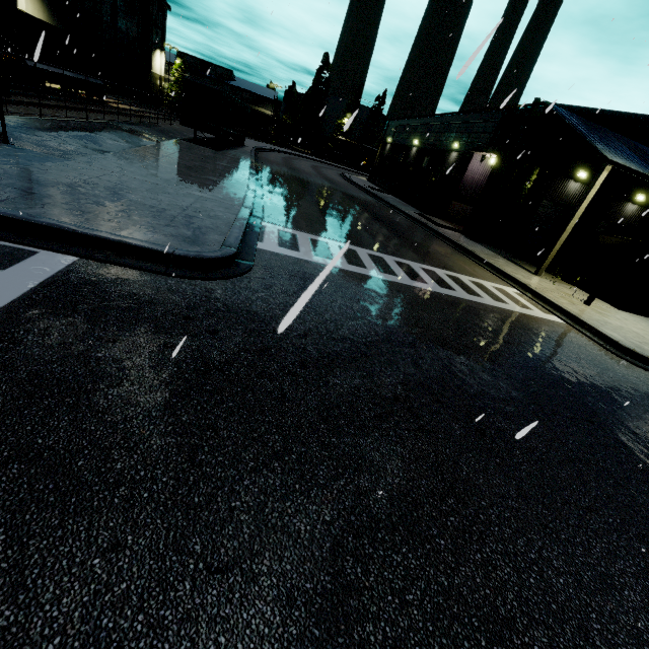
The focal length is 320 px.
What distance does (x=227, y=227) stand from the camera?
329 inches

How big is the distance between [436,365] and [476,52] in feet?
16.8

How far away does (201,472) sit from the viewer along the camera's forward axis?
2881mm

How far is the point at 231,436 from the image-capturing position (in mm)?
3291

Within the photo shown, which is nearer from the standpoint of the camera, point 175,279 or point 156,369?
point 156,369

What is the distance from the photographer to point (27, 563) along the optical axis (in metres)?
2.04

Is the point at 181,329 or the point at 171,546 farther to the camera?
the point at 181,329

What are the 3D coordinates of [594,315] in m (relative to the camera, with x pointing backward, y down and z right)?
(-12.21, -0.32, 10.17)

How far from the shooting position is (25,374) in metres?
3.21

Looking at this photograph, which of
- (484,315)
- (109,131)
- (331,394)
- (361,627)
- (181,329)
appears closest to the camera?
(361,627)

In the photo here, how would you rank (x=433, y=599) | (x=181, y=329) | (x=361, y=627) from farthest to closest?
(x=181, y=329) > (x=433, y=599) > (x=361, y=627)

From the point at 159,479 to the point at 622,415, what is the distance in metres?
8.00

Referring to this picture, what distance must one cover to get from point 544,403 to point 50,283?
815cm

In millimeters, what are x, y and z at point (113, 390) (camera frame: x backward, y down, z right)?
(-3348, 685, -2181)

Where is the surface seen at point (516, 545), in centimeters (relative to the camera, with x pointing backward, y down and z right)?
(-317, 216, 188)

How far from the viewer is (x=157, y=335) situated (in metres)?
4.31

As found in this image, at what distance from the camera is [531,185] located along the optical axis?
20016 millimetres

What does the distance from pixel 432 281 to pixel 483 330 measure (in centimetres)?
306

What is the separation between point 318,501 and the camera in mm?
2965

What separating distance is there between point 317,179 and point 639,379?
26.8m

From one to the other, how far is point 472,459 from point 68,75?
3490 cm

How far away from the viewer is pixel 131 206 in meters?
7.61

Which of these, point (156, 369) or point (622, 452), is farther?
point (622, 452)
